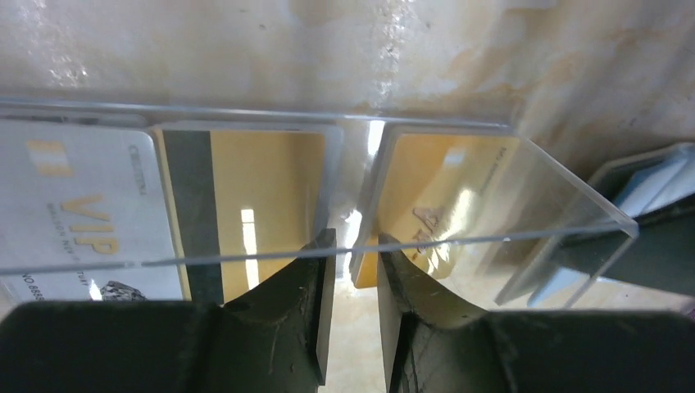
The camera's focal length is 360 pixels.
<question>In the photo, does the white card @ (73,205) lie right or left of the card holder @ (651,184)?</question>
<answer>Left.</answer>
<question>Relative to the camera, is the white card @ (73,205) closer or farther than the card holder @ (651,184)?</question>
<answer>Closer.</answer>
